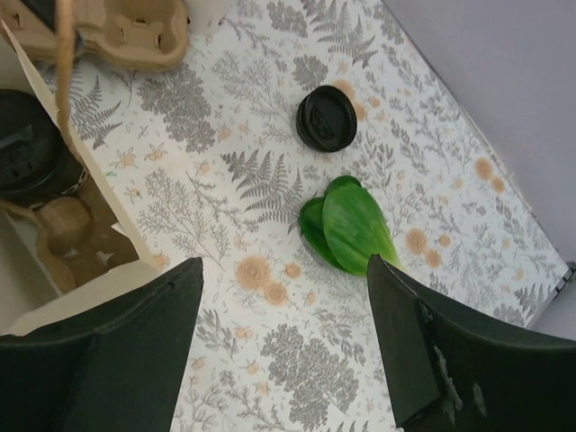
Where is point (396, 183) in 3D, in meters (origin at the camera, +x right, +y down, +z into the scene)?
(0.172, -0.058, 0.561)

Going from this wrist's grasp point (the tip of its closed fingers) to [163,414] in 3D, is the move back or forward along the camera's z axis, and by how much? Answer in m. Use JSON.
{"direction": "back", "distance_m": 0.045}

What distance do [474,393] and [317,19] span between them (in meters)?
0.612

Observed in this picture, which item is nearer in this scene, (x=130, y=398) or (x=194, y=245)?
(x=130, y=398)

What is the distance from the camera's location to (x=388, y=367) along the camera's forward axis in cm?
12.1

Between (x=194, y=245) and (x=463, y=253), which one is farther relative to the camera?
(x=463, y=253)

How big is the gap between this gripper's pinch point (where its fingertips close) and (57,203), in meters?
0.317

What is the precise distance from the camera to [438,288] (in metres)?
0.555

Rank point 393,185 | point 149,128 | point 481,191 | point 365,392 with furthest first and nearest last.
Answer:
point 481,191 → point 393,185 → point 365,392 → point 149,128

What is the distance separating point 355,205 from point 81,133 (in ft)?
1.150

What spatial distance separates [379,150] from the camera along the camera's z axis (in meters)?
0.560

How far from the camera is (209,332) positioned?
1.443 ft

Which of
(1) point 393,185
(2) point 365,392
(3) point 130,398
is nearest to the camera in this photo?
(3) point 130,398

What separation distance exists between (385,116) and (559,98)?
0.830 feet

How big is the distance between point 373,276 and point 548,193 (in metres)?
0.648

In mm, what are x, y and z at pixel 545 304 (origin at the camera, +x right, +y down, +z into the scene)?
(462, 152, 626)

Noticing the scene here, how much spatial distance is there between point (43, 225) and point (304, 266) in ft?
1.011

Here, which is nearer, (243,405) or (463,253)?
(243,405)

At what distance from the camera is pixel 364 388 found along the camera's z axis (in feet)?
1.615

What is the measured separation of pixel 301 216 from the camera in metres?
0.487

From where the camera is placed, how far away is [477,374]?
0.210 ft

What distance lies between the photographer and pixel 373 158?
0.555 meters

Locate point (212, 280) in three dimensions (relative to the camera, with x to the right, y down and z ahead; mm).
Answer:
(-96, 77, 451)

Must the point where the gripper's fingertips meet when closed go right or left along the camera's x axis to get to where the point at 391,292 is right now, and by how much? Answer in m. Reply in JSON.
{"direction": "right", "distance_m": 0.036}

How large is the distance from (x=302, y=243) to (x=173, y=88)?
0.274 meters

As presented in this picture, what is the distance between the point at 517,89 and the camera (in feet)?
1.834

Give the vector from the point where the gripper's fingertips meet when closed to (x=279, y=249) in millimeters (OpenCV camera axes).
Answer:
(-11, 22, 335)
